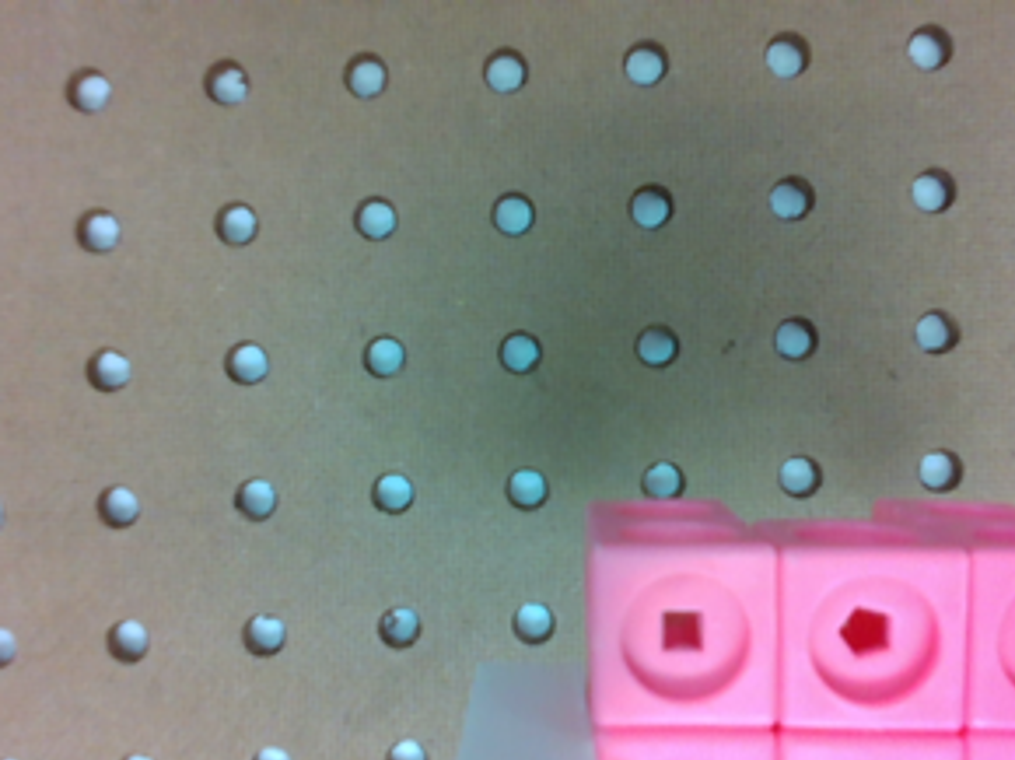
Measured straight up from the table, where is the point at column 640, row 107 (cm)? 0.0cm.
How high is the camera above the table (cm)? 19.5cm.
